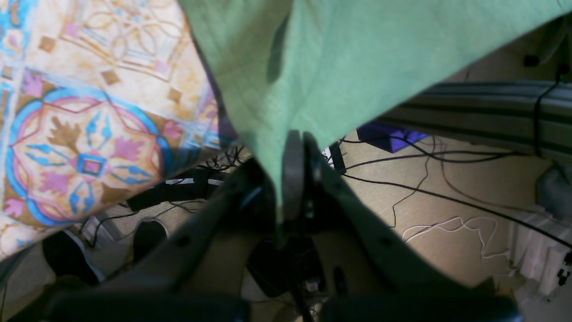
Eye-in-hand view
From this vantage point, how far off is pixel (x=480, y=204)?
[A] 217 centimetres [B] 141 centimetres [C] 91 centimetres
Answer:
B
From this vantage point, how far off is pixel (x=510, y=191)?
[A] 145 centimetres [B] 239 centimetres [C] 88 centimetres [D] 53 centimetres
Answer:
A
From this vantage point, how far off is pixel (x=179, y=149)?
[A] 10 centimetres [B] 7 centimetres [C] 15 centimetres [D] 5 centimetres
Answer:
C
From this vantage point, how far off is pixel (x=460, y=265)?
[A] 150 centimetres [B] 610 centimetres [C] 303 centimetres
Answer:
A
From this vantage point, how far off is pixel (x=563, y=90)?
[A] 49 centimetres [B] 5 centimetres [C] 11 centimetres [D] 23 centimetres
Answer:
D
